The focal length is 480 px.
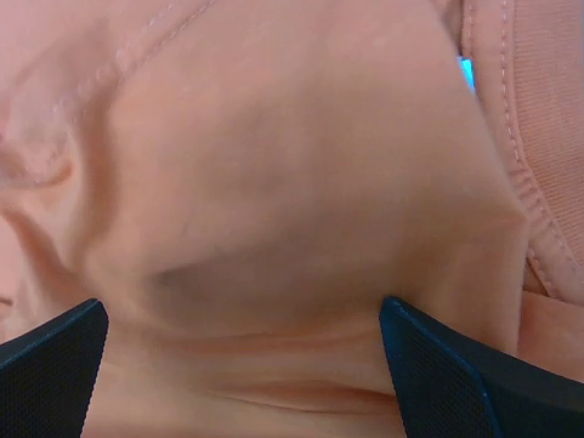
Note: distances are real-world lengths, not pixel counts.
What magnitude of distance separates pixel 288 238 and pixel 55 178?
0.274ft

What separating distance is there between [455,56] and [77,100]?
0.116m

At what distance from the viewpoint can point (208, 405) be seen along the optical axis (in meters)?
0.167

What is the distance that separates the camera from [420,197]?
14.1 cm

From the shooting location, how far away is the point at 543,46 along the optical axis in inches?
5.20

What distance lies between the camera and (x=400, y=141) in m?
0.140

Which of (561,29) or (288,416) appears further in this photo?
(288,416)

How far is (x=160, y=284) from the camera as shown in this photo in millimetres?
156

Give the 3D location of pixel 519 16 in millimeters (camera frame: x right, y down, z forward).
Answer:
(59, -53, 132)

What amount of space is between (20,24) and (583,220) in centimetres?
18.6

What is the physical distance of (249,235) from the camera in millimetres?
150

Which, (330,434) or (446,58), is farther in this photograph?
(330,434)

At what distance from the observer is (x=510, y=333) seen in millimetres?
138

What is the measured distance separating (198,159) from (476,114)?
82 millimetres

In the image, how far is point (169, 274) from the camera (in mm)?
155

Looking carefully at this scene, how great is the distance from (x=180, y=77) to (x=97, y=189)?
0.046 meters

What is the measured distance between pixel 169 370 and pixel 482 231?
113mm

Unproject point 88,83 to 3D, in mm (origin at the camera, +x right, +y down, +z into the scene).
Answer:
(-67, -44, 153)

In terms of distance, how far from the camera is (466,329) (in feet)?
0.464

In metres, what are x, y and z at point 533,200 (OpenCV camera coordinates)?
(0.068, -0.005, 0.138)
